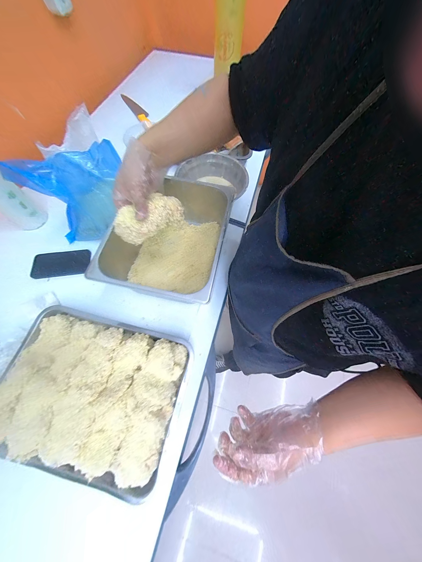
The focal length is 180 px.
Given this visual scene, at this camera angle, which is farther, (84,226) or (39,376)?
(84,226)

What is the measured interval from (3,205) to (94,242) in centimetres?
24.7

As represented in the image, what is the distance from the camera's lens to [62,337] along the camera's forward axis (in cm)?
41.3

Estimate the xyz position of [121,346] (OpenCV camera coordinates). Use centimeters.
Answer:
(-19.9, 14.5, 39.9)

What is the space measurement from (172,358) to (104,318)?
0.216 m

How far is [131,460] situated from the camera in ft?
1.074

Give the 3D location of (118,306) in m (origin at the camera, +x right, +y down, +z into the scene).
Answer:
(-0.251, 0.070, 0.491)

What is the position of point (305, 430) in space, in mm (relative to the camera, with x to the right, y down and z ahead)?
(142, 225, 271)

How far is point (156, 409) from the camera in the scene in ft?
1.150

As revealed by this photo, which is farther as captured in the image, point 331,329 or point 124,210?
point 124,210

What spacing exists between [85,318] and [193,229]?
0.389m

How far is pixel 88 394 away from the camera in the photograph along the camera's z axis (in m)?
0.338

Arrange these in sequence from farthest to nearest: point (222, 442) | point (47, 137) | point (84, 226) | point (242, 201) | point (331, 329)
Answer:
1. point (47, 137)
2. point (242, 201)
3. point (84, 226)
4. point (222, 442)
5. point (331, 329)

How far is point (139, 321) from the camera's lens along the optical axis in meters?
0.478

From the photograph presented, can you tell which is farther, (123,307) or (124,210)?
(123,307)

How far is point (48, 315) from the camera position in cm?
45.1

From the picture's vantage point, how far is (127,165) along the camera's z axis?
32.9cm

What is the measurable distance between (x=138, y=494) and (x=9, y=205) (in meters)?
0.769

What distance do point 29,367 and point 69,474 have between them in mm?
219

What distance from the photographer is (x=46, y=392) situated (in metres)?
0.353

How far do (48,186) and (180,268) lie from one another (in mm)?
346

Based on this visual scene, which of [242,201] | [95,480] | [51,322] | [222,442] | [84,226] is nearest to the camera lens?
[222,442]

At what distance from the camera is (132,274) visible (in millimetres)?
494
